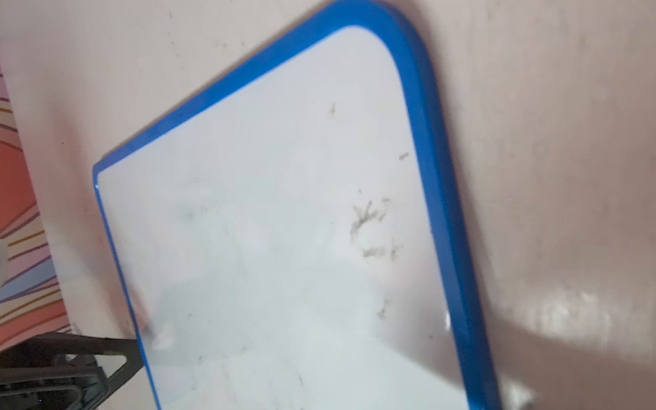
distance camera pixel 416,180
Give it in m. 0.100 m
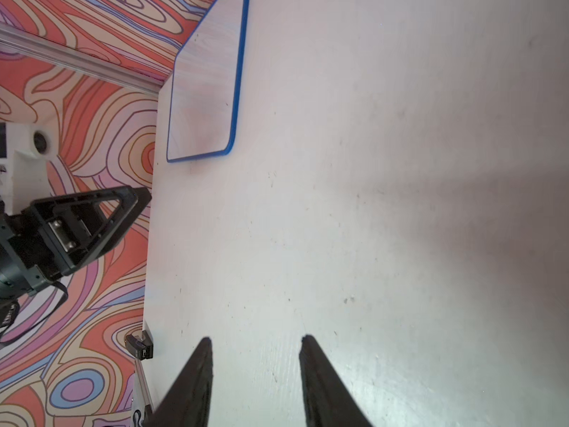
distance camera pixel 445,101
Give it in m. 0.126 m
